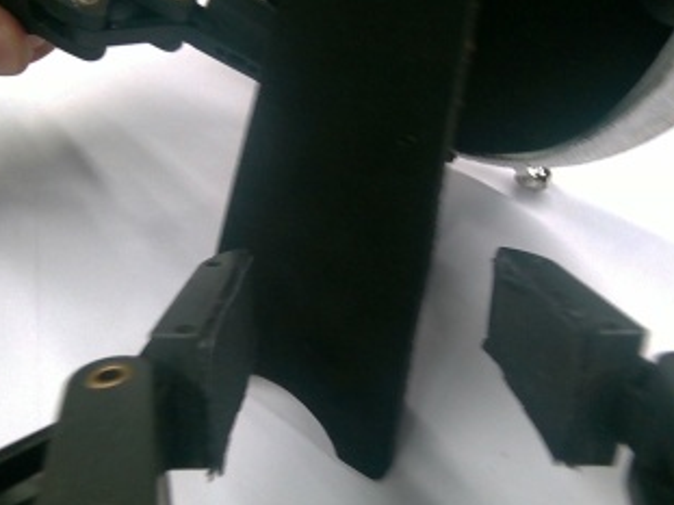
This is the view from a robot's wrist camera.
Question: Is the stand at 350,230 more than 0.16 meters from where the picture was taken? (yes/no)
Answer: No.

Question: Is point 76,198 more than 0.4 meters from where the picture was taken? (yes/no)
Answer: No.

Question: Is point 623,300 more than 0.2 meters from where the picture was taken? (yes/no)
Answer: No.

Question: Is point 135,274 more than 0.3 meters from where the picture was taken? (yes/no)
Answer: No.

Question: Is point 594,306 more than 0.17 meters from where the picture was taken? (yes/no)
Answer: No.

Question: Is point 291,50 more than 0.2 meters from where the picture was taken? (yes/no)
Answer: No.

